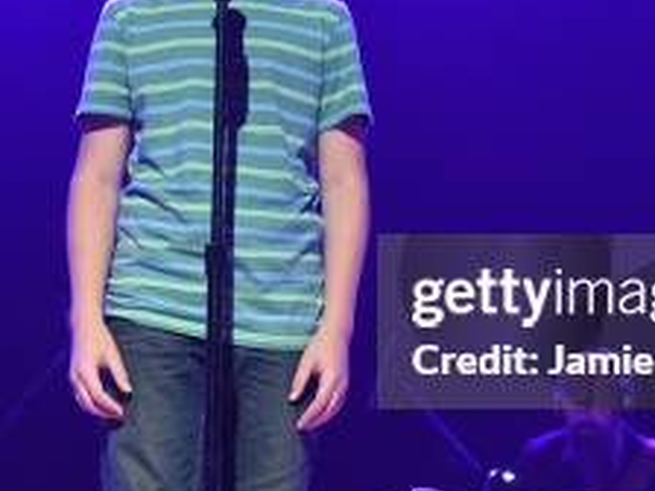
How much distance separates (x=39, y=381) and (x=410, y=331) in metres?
1.45

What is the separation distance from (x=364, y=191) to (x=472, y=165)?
447 cm

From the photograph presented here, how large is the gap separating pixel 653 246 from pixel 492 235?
60cm

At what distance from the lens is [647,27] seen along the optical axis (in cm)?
772

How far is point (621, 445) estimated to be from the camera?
7.28 metres

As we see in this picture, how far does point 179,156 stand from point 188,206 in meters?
0.10

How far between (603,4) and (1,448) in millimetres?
2910

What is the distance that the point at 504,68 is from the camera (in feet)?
25.9

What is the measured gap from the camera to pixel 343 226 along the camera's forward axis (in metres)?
3.51

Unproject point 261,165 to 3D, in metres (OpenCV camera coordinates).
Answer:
(-0.11, -0.13, 3.43)

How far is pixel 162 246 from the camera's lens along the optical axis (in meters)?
3.39

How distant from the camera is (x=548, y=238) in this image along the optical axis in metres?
7.83

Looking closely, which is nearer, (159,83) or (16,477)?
(159,83)

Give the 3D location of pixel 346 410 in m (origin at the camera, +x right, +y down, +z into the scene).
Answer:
(0.07, 0.65, 8.18)

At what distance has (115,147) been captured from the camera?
3.53 meters

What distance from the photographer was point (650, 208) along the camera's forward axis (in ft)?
25.9

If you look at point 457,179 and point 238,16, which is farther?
point 457,179

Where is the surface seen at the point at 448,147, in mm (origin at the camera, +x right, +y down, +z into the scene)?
(465, -376, 7973)

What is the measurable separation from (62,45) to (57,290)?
100cm

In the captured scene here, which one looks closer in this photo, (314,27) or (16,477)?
(314,27)

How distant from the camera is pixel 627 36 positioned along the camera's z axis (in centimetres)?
774
